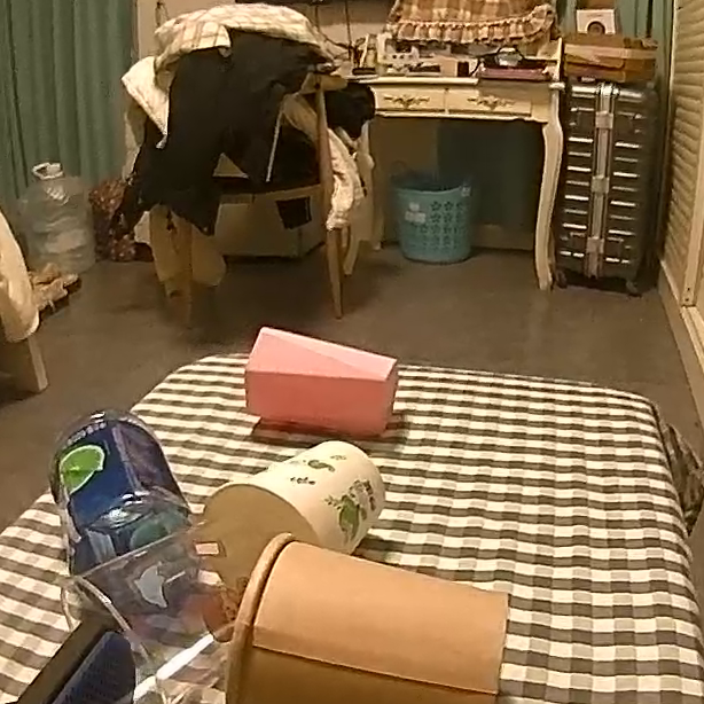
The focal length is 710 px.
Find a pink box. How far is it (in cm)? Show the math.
Position in the image: (323, 382)
Opposite edges: (245, 374), (393, 403)
Apparent size = sqrt((393 - 245)^2 + (403 - 374)^2) = 151 px
True size ≈ 10.0 cm
Depth = focal length * true size / apparent size = 710 * 10.0 / 151 = 47.0 cm
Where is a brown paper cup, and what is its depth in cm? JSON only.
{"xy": [369, 674], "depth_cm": 21.1}
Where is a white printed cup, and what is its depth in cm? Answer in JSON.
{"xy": [300, 497], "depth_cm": 30.4}
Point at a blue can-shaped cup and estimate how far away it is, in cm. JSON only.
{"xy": [117, 491], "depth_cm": 30.2}
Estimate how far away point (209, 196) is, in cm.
170.4
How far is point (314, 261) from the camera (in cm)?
245.0
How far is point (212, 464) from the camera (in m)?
0.439
